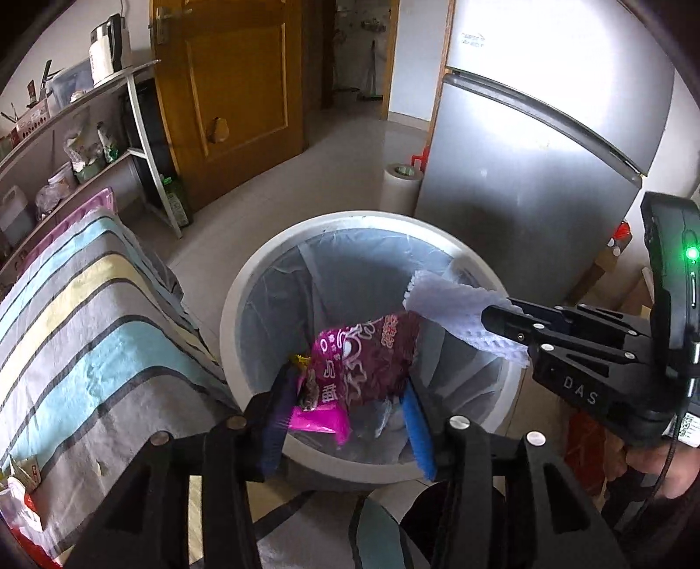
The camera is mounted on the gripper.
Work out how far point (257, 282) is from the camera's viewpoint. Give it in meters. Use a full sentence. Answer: Along the camera's viewing axis, point (257, 282) is 0.223m out.
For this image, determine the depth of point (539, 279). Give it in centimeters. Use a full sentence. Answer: In camera coordinates, point (539, 279) has a depth of 54.7cm.
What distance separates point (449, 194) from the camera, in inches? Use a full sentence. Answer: The depth of point (449, 194) is 22.6in.
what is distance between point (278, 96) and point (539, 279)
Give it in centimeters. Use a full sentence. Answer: In the real scene, point (278, 96) and point (539, 279) are separated by 134.4cm, point to point.
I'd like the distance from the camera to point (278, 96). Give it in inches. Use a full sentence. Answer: Along the camera's viewing axis, point (278, 96) is 40.1in out.
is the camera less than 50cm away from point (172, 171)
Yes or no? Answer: no
